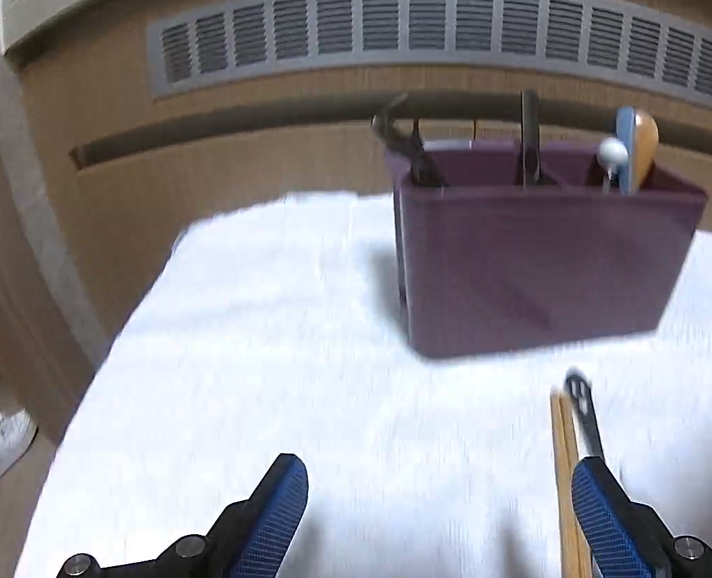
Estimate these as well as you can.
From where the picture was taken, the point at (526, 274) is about 20.9 cm away.
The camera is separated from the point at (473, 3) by 28.3 cm.
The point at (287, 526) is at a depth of 9.3 cm.
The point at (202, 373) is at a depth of 25.7 cm.
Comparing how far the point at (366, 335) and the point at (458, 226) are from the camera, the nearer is the point at (458, 226).
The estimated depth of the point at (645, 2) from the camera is 24.3 cm.
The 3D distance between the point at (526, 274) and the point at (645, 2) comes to 29.0 cm.
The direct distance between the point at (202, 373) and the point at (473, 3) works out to 33.9 cm.
